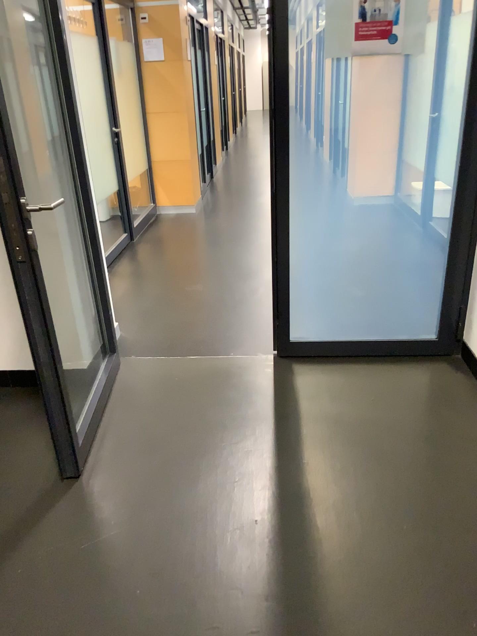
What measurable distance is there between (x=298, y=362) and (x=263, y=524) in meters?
1.10

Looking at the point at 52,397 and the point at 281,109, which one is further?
the point at 281,109

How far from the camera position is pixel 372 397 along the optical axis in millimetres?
2461

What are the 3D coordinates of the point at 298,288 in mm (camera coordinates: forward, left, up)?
(2639, -304, 115)

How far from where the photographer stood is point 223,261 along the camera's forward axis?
4.36 metres

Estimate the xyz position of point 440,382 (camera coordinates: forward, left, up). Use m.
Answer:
(2.56, -0.98, -0.35)

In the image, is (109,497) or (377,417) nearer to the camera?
(109,497)

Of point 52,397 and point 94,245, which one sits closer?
point 52,397

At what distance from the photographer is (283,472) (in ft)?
6.61

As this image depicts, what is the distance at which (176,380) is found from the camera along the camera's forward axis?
2666 mm

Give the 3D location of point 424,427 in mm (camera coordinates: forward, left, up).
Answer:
(2232, -795, -493)

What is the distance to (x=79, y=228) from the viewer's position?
2.43 m

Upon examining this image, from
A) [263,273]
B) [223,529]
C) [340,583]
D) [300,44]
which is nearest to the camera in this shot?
[340,583]

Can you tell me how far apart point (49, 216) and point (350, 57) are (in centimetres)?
147

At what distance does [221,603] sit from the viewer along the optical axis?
59.9 inches

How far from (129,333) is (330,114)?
1.68 meters

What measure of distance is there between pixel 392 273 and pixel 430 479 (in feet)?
3.43

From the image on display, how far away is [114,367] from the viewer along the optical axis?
271cm

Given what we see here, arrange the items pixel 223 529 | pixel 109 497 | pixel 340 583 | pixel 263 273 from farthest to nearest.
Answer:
pixel 263 273, pixel 109 497, pixel 223 529, pixel 340 583

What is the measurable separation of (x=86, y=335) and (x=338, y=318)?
130 cm

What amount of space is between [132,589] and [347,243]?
1745 mm

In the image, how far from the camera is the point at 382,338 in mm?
2791

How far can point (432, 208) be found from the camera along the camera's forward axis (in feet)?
8.05
